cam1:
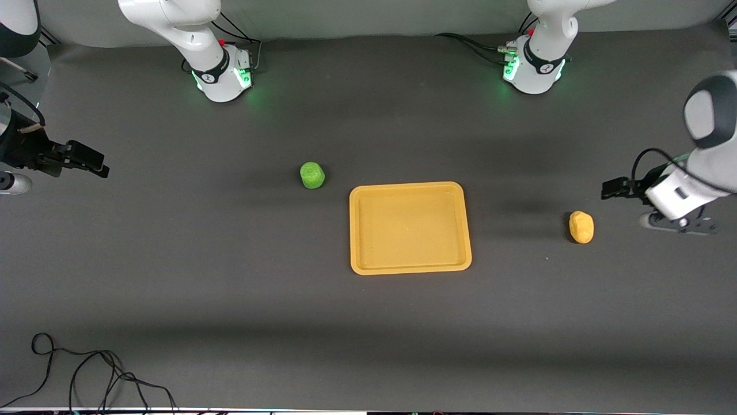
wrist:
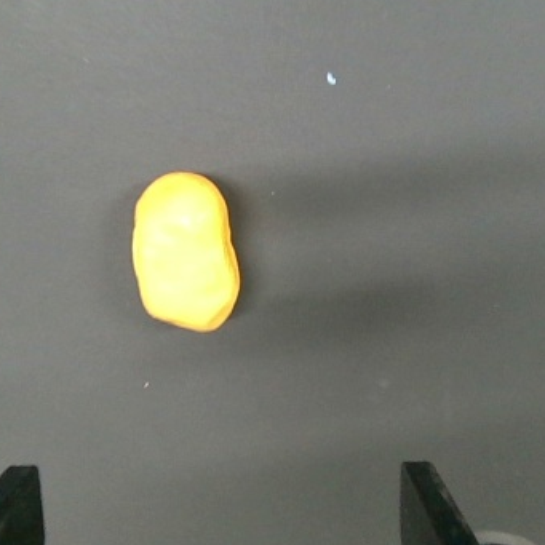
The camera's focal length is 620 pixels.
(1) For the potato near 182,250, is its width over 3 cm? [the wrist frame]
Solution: Yep
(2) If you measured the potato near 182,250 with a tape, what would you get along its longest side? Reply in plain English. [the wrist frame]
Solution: At full length, the potato near 182,250 measures close to 9.1 cm.
